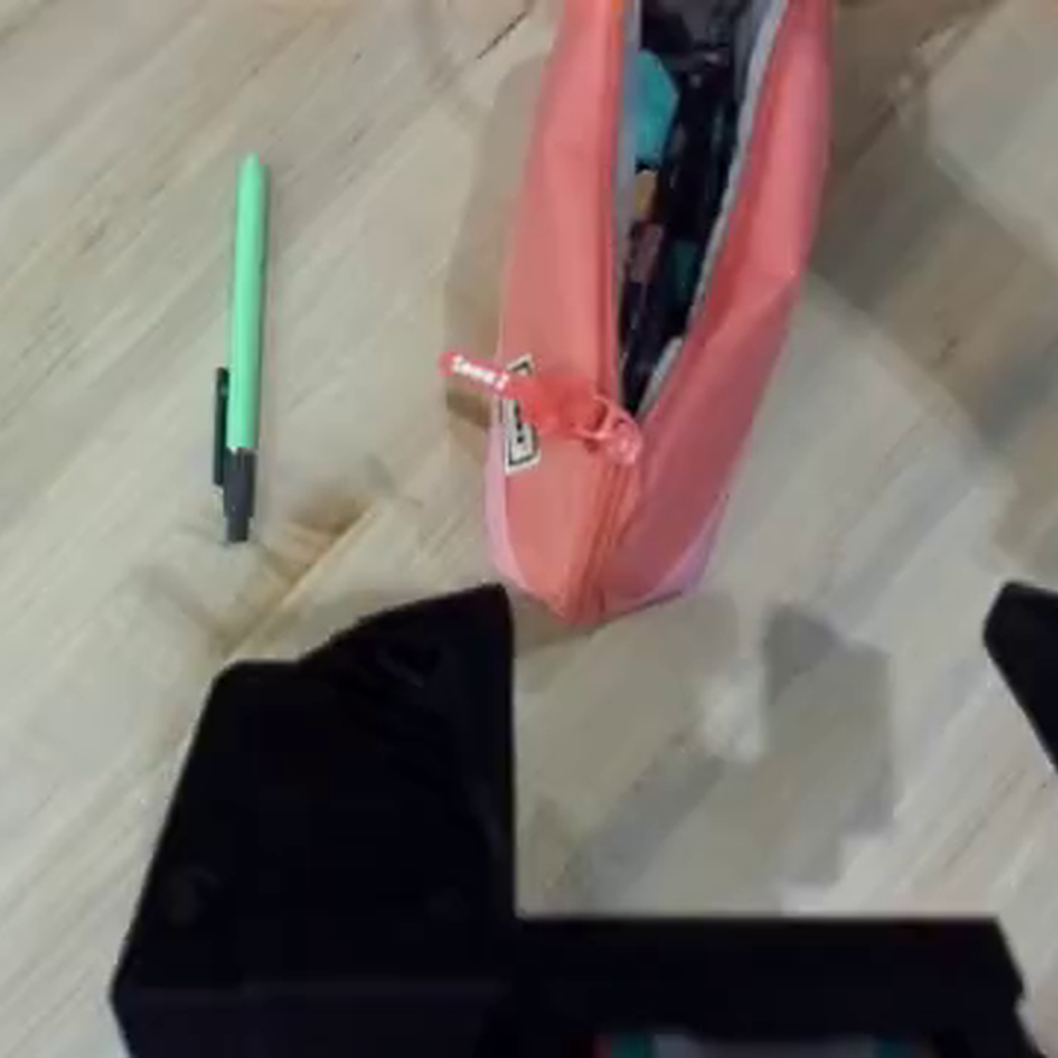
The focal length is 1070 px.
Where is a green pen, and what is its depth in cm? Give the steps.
Pixel: (239, 392)
Edge pixels: (232, 542), (250, 157)
Apparent size = √((250 − 232)² + (542 − 157)²) = 385 px
Real size ≈ 14.5 cm
Distance from the camera = focal length × real size / apparent size = 1070 × 14.5 / 385 = 40.3 cm
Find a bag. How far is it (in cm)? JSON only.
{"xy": [624, 407], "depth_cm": 32.1}
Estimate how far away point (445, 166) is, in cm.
41.0
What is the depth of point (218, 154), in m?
0.407
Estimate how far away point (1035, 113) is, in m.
0.423
